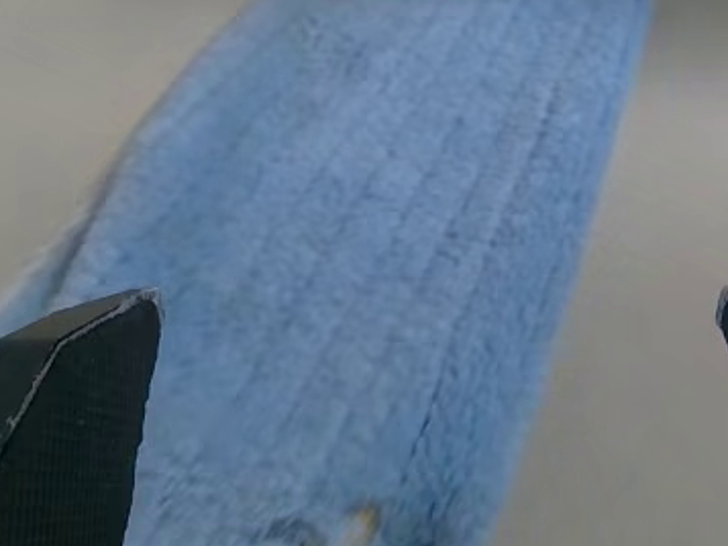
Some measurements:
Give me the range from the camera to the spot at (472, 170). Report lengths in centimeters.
Close to 20.1 centimeters.
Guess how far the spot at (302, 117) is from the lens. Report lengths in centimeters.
21.2 centimeters, roughly.
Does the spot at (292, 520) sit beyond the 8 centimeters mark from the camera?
yes
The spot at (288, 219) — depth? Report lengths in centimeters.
Its depth is about 18.6 centimeters.
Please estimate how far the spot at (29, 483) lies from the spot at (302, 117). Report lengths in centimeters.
Best guess: 15.8 centimeters.
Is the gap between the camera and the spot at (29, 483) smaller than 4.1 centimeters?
no
